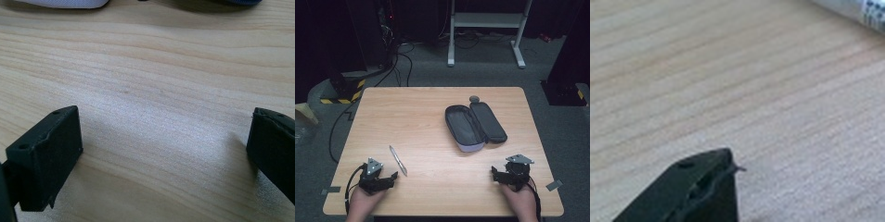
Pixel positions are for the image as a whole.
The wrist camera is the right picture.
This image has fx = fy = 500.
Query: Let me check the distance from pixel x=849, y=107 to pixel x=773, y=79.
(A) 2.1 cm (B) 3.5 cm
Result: (A)
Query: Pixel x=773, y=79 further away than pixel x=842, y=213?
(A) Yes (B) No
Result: (A)
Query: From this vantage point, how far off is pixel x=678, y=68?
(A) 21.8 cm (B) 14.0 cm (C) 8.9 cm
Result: (B)
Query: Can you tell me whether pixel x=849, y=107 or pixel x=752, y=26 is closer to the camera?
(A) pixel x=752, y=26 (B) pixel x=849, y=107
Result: (B)
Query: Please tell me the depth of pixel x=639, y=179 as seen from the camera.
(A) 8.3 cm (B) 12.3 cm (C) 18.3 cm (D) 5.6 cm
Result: (B)
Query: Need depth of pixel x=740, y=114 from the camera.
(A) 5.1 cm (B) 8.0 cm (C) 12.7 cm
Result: (C)
